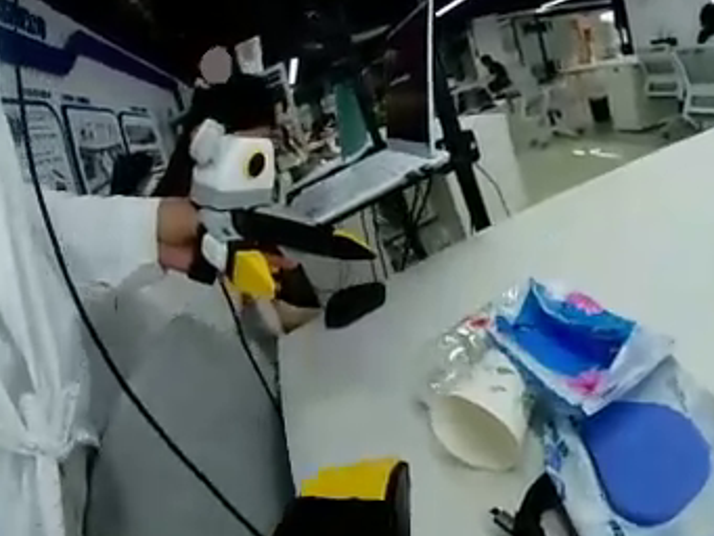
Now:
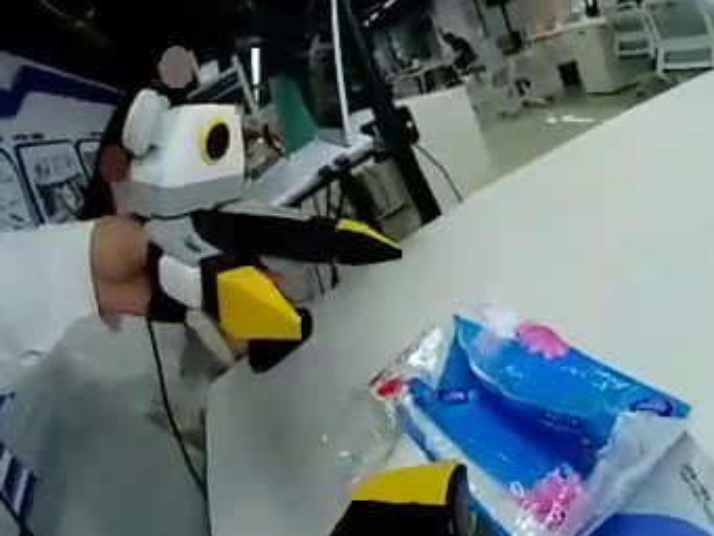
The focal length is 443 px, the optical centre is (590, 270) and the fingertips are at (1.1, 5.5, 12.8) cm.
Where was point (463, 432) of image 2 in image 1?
[533, 347]
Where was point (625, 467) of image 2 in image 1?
[634, 365]
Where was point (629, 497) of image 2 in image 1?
[635, 386]
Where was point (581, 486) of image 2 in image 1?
[605, 372]
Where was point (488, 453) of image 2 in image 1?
[549, 359]
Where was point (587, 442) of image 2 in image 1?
[612, 351]
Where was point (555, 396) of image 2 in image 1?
[597, 323]
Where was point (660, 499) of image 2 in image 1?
[655, 393]
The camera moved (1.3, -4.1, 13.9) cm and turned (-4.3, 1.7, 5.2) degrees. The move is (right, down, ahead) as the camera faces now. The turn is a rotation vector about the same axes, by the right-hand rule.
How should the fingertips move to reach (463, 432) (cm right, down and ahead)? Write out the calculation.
Match in image 1: (533, 347)
Lens distortion: too large to triangulate
Depth by eye: about 20.4 cm
Right of the camera: about -6.3 cm
Down from the camera: about 8.1 cm
From the fingertips = (right, down, depth) - fingertips = (-6.3, 8.1, 20.4) - (1.1, 5.5, 12.8) = (-7.4, 2.6, 7.6) cm
If I closed now, would that point be between the fingertips? no
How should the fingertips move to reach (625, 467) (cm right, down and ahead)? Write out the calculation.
Match in image 1: (634, 365)
Lens distortion: too large to triangulate
Depth by eye: about 16.8 cm
Right of the camera: about 1.4 cm
Down from the camera: about 8.1 cm
From the fingertips = (right, down, depth) - fingertips = (1.4, 8.1, 16.8) - (1.1, 5.5, 12.8) = (0.3, 2.6, 4.0) cm
If I closed now, would that point be between the fingertips? no
